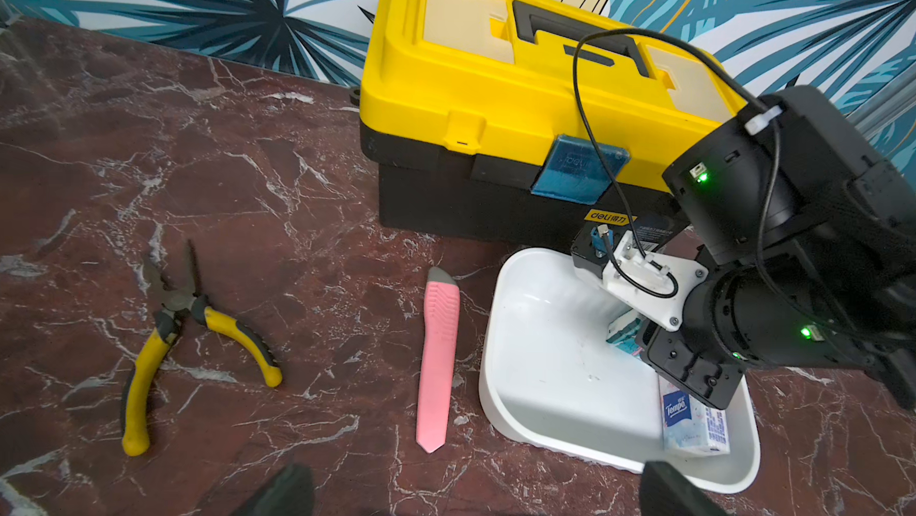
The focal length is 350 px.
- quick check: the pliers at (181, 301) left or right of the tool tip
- Left
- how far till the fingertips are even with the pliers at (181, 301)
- ~7.0 inches
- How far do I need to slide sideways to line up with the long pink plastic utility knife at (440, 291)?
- Left by 1.3 inches
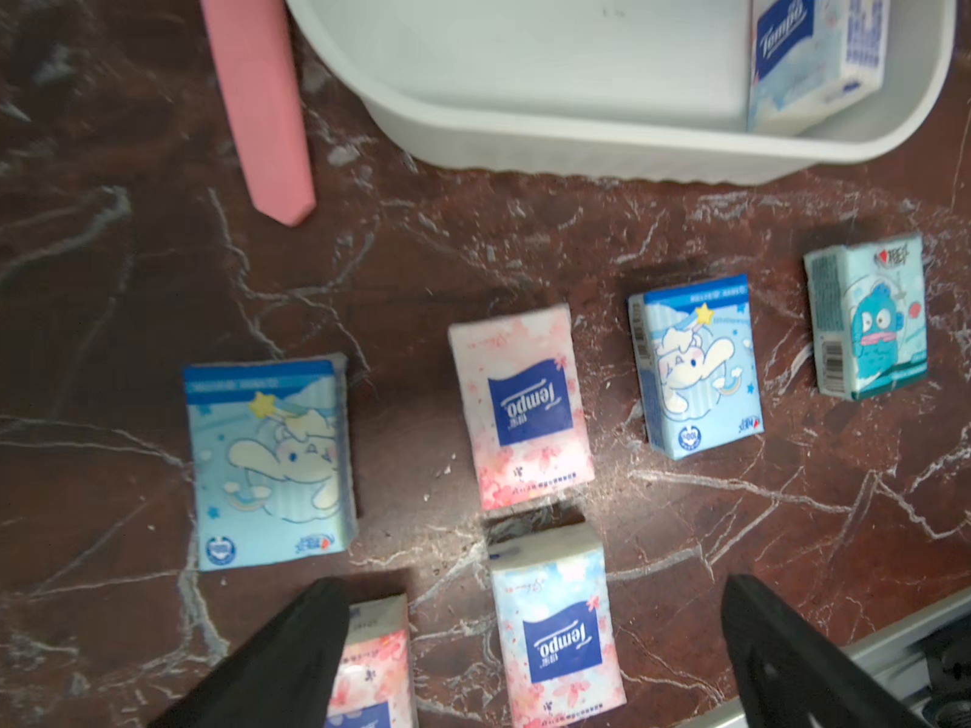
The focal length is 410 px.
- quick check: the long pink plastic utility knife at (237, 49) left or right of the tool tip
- Left
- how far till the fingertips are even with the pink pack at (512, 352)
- ~3.5 inches
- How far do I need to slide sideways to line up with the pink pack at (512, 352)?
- Left by 0.3 inches
